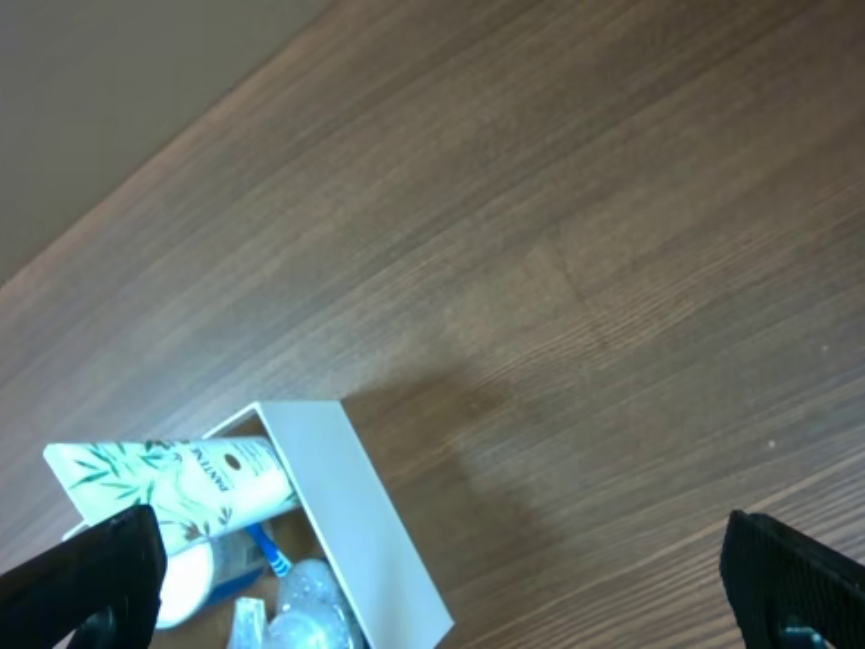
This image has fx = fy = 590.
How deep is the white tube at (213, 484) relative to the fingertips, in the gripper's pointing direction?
approximately 17.4 centimeters

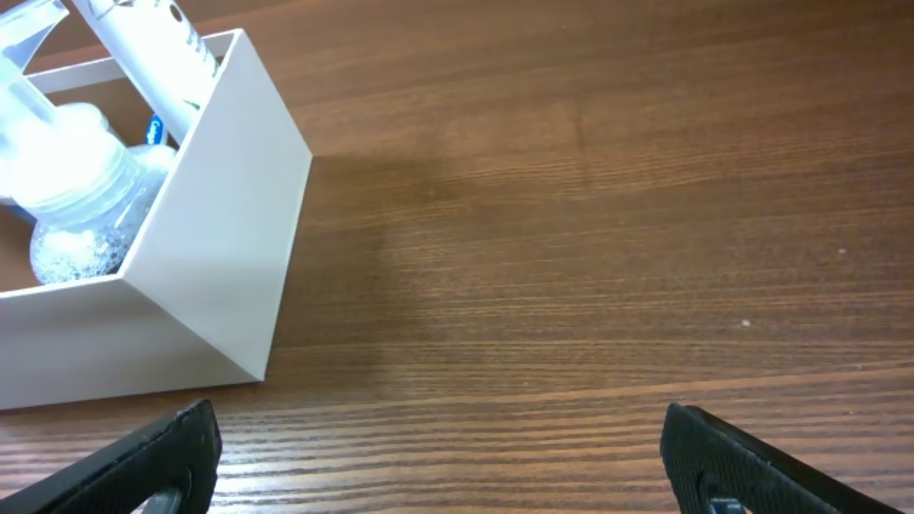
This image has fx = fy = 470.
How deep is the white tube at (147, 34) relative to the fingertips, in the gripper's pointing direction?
approximately 17.2 centimeters

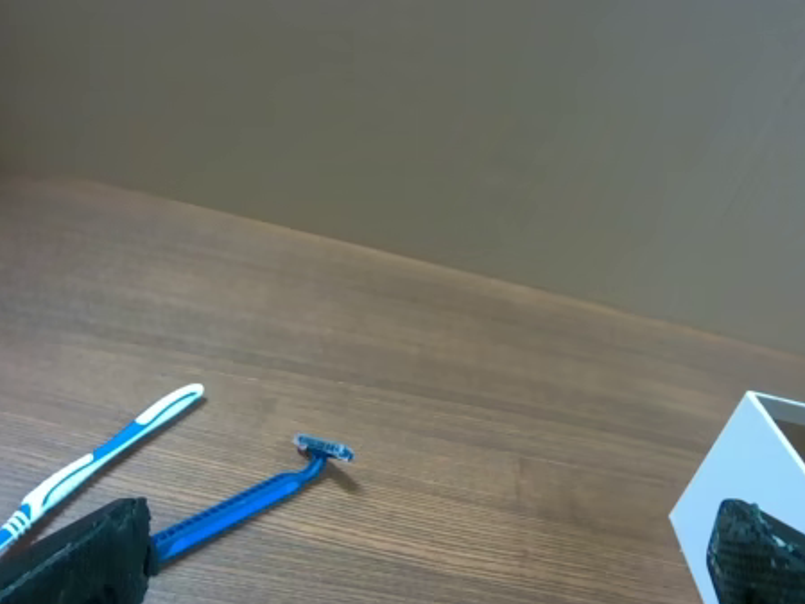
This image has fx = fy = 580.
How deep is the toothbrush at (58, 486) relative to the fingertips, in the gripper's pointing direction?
approximately 14.1 centimeters

